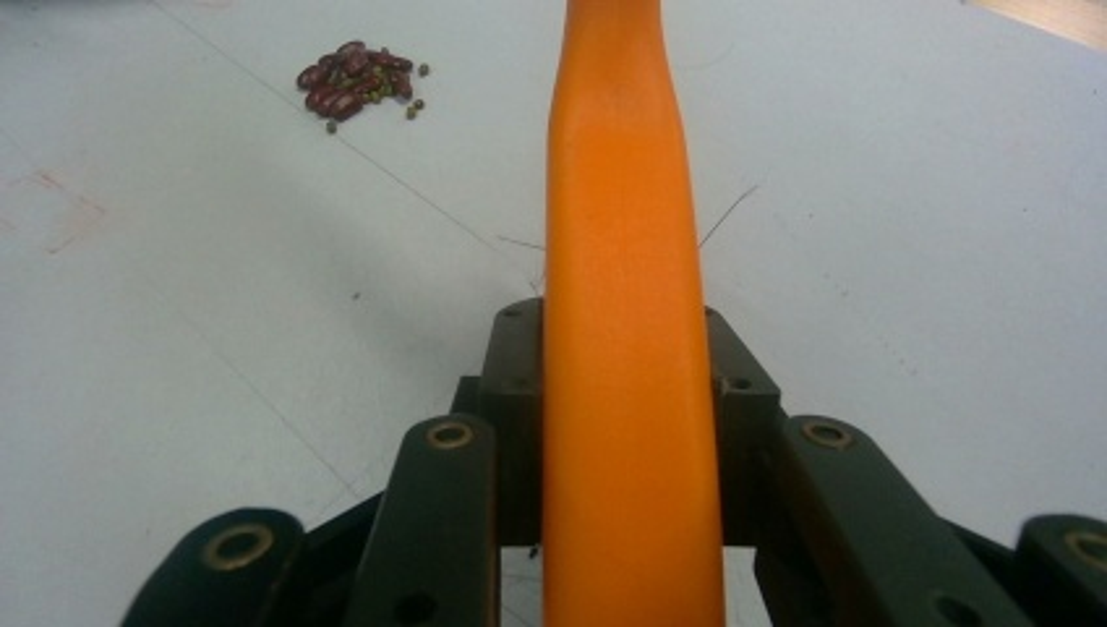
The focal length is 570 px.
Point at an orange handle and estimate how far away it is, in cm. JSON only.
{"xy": [633, 536], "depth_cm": 6.8}
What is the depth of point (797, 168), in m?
0.241
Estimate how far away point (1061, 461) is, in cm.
17.8
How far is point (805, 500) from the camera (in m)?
0.063
